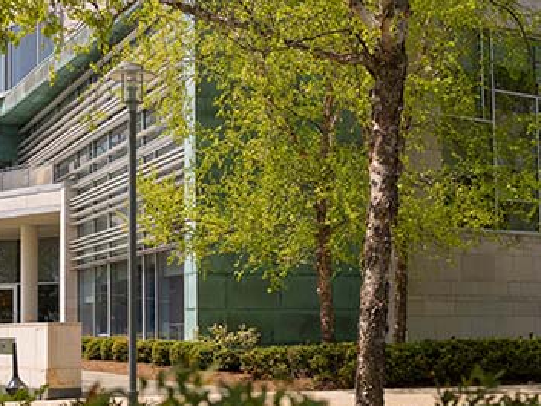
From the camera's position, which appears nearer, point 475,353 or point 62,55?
point 475,353

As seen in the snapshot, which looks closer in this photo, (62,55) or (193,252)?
(193,252)

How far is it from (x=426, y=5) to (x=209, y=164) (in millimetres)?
5667

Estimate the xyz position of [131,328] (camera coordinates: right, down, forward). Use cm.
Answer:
(-191, 172, 1340)

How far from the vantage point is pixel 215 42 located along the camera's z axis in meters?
18.3

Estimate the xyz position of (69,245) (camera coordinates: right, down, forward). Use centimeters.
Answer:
(-636, 136, 3088)

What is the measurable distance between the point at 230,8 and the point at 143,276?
13976 millimetres

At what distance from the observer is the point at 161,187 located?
2142 centimetres

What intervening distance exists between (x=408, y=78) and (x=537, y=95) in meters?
9.29

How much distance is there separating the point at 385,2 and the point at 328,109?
9.60m

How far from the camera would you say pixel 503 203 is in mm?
24603

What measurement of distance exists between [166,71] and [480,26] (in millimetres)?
7609

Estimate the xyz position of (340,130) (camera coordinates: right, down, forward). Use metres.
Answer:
(1.70, -1.77, 24.50)

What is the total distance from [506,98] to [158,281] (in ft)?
35.9

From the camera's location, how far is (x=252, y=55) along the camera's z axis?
47.7 feet

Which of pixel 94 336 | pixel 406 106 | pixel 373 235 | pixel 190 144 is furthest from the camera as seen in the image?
pixel 94 336

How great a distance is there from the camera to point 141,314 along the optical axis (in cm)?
2770

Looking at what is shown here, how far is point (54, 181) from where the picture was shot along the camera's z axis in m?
32.2

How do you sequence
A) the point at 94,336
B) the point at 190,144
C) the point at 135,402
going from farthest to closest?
the point at 94,336 → the point at 190,144 → the point at 135,402

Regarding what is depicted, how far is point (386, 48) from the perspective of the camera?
37.7 feet

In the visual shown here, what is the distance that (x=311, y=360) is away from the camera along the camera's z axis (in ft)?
64.3

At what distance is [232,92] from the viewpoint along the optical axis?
2200cm
